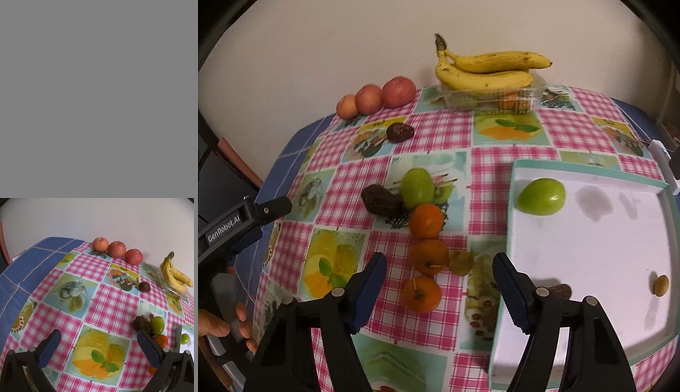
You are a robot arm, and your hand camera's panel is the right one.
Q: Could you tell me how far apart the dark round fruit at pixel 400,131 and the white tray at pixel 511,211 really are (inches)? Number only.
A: 7.9
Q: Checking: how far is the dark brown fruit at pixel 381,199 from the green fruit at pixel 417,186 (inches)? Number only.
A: 1.9
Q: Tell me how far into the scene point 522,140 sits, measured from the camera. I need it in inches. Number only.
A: 8.9
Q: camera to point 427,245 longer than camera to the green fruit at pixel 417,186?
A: No.
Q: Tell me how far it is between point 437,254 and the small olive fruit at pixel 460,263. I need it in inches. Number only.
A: 0.9
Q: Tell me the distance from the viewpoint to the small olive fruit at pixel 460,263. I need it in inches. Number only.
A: 6.2
